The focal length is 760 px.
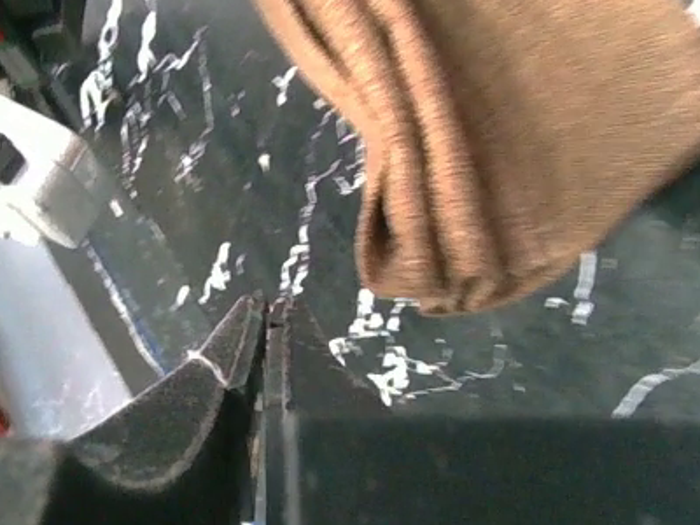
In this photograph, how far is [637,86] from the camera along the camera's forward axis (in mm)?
172

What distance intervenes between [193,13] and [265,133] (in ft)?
0.214

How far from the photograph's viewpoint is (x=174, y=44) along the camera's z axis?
32.7cm

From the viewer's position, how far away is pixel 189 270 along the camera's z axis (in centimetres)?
36.8

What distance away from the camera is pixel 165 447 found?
75 millimetres

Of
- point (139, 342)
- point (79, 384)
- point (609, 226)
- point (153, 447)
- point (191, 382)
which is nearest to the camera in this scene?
point (153, 447)

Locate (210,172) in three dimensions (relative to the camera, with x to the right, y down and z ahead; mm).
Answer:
(-62, -40, 330)

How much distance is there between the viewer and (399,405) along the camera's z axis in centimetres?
27.3

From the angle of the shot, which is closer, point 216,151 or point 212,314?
point 216,151

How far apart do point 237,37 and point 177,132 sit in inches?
2.71

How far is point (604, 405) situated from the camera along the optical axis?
0.688ft

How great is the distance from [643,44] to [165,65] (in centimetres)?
22.7

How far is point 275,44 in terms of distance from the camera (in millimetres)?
274

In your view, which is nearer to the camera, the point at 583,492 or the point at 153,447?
the point at 583,492

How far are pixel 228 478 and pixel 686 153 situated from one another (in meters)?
0.124

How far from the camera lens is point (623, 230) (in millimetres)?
192

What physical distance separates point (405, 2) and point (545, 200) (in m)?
0.063

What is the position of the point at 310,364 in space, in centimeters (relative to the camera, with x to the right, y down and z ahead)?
(-0.6, 1.4, 10.4)

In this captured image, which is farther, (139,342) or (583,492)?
(139,342)

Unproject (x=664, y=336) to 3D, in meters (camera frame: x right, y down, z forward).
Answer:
(0.077, 0.018, 0.191)

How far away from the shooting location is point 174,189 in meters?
0.360

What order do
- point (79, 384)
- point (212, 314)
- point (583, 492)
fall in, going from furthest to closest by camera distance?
point (79, 384)
point (212, 314)
point (583, 492)

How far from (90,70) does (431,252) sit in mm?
280
